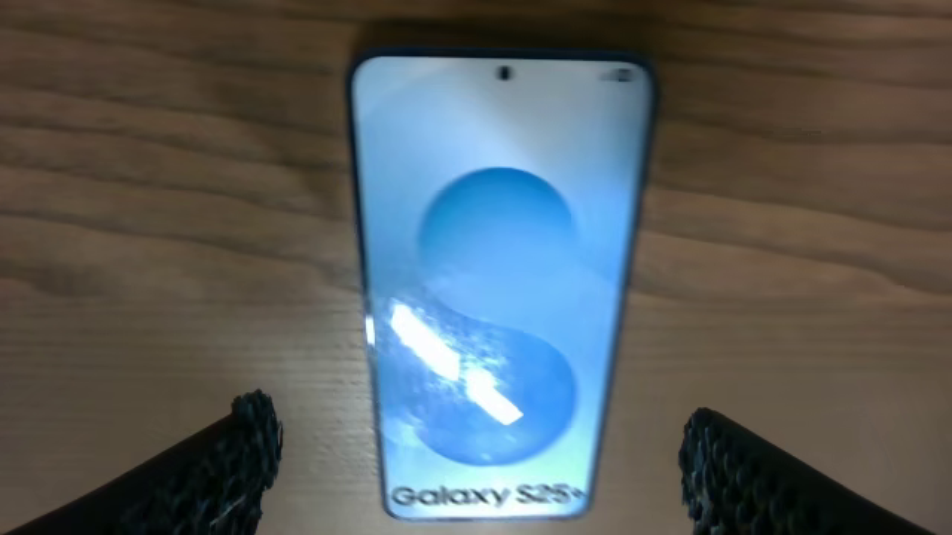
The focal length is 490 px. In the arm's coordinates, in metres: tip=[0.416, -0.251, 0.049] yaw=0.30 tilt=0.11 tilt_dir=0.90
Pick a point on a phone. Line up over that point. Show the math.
Phone: pixel (499, 283)
Where the gripper would land: (460, 319)
Offset right in the picture ~ 0.011 m
Offset up in the picture ~ 0.012 m
Picture right, in the arm's axes = (cos(yaw), sin(yaw)) = (cos(0.30), sin(0.30)) = (0.955, 0.296)
Picture up, in the arm's axes = (-sin(yaw), cos(yaw)) = (-0.296, 0.955)
Move = offset right * picture right + offset up * picture up = 0.011 * (0.955, 0.296) + 0.012 * (-0.296, 0.955) = (0.007, 0.015) m
New position = tip + move = (0.416, -0.251) + (0.007, 0.015) = (0.423, -0.236) m
Length of the move = sqrt(0.007**2 + 0.015**2) = 0.017 m
Lined up before moving (within 0.02 m)? 0.017 < 0.02, so yes
